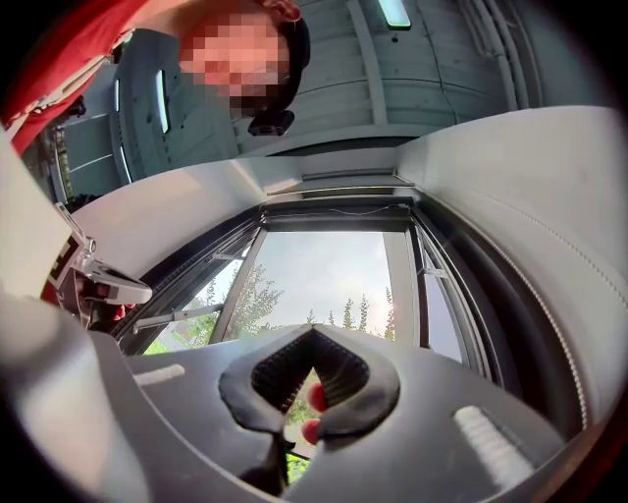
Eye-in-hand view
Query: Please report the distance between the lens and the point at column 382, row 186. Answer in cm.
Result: 59.4 centimeters, roughly.
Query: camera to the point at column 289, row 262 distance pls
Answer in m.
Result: Somewhere near 0.611 meters.
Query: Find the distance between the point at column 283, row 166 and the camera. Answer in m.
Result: Approximately 0.917 meters.
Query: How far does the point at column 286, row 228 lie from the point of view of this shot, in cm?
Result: It's about 71.0 centimeters away.
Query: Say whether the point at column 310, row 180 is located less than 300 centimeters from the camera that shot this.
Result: yes
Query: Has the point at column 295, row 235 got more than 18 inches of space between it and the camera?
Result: yes
